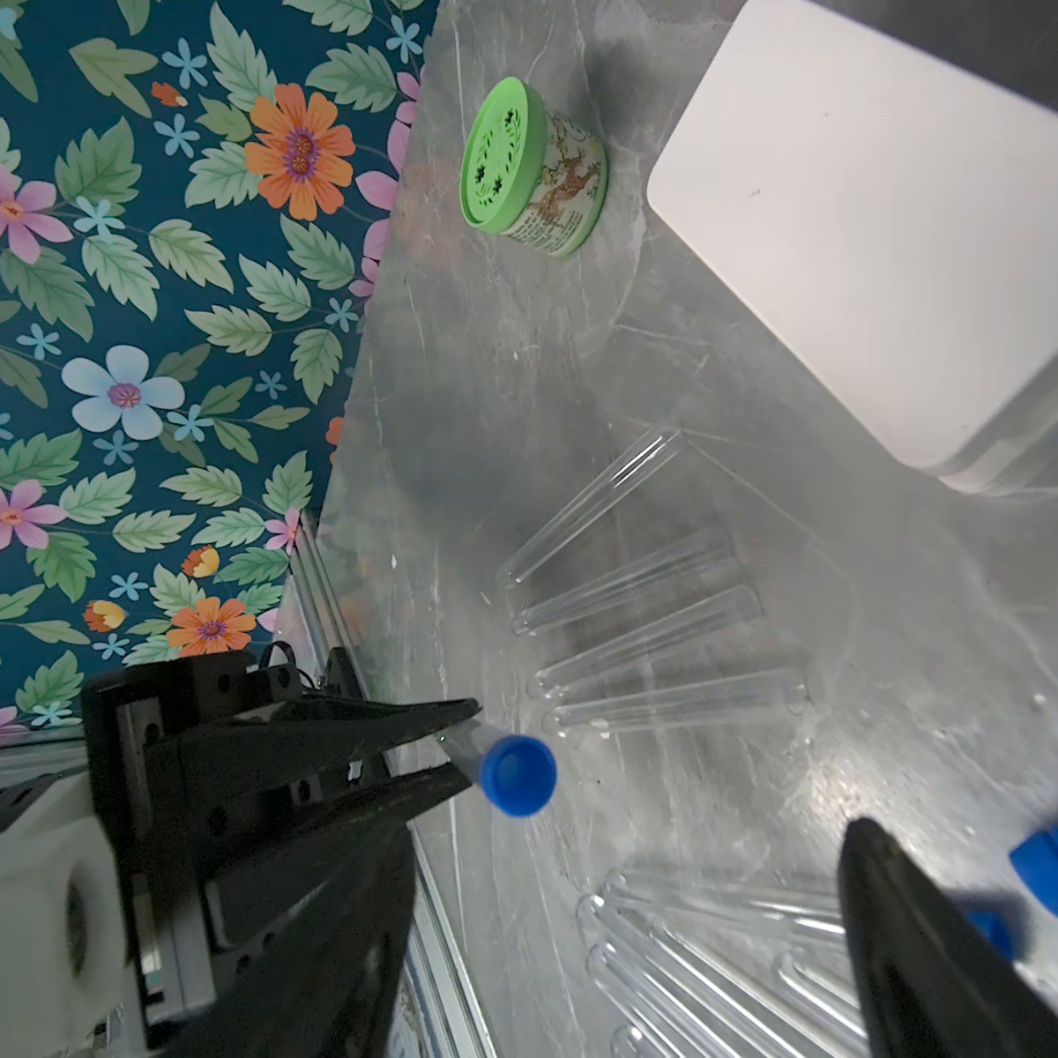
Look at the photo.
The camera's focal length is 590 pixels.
Operator: Find the distance between the test tube at pixel (660, 443) and the camera. Use millimeters.
Robot: around 266 mm
Operator: Would you mind estimating how wide the green-lidded jar is in millimeters?
Robot: around 78 mm
Operator: Looking at this photo, what's the depth of the green-lidded jar in millimeters?
Robot: around 283 mm
